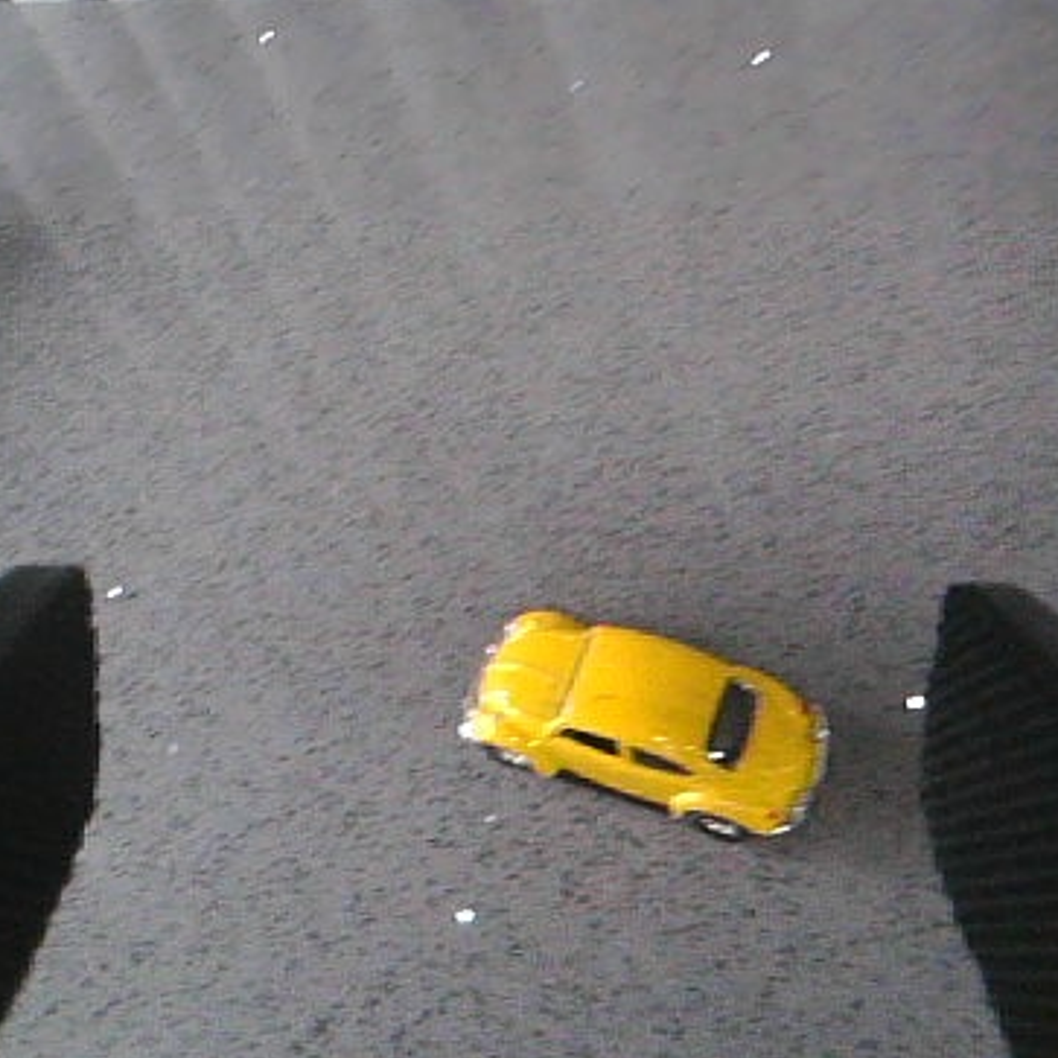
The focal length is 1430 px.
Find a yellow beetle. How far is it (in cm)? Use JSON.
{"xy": [648, 715], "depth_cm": 41.8}
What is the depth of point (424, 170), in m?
0.668
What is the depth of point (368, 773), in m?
0.470
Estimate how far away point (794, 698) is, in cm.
43.4
